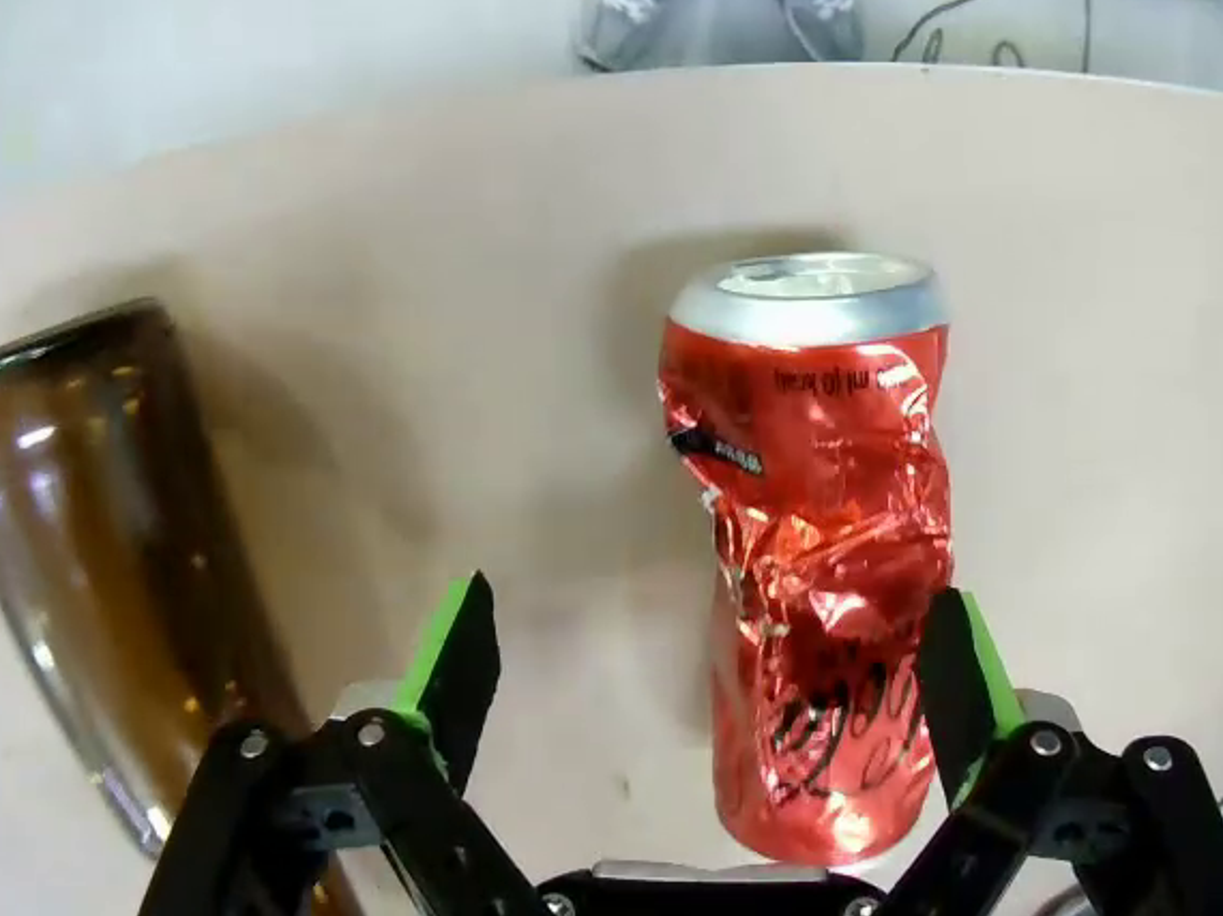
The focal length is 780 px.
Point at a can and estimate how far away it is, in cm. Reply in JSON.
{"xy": [799, 361], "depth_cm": 11.8}
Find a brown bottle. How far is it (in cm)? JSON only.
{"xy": [99, 513], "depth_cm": 10.8}
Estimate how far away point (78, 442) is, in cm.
10.4
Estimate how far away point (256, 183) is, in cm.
13.7
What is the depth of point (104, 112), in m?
0.78
